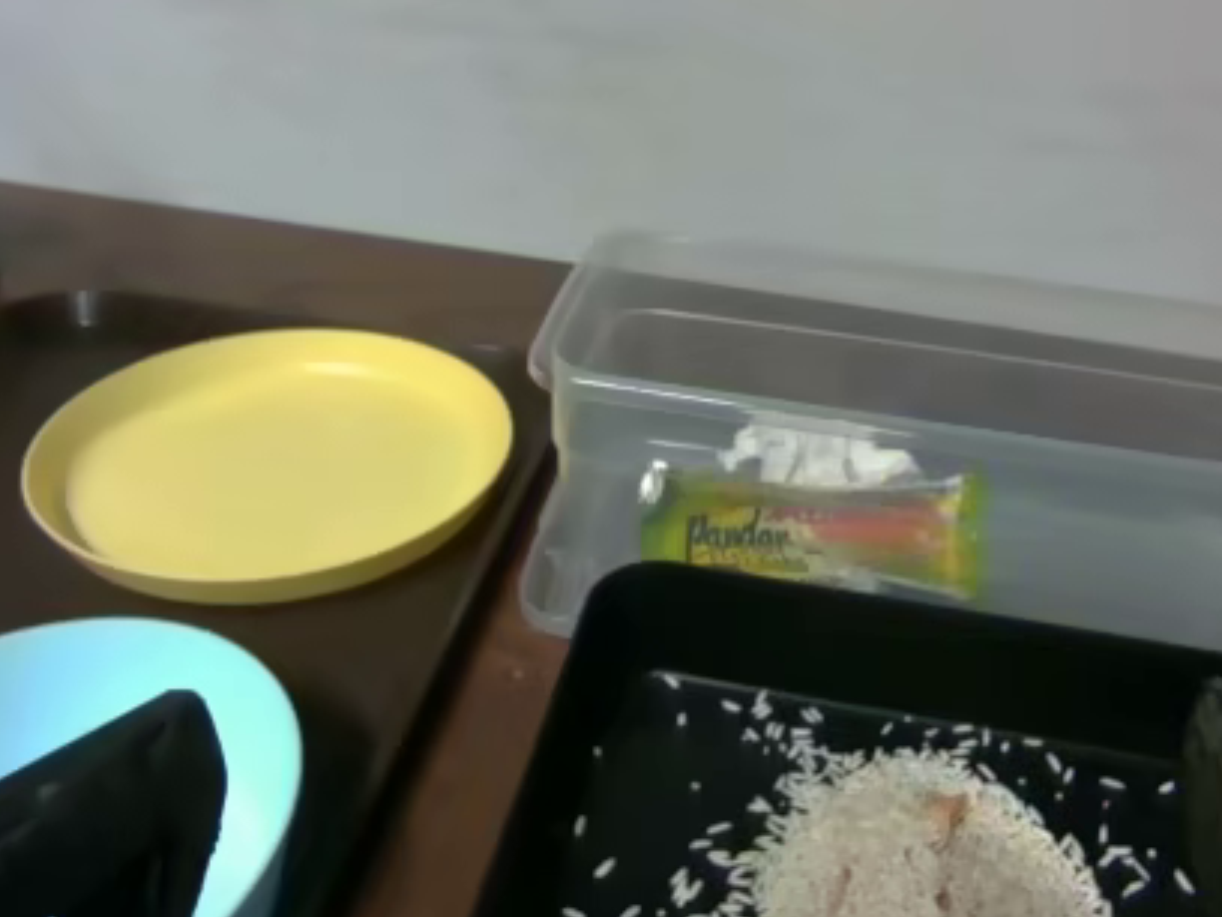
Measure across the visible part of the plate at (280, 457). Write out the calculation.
True span ≈ 17.9 cm
Edges: (24, 481), (508, 451)
Span in pixels = √((508 − 24)² + (481 − 451)²) = 485 px
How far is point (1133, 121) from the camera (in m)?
0.52
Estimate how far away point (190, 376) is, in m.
0.44
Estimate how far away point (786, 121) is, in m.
0.56
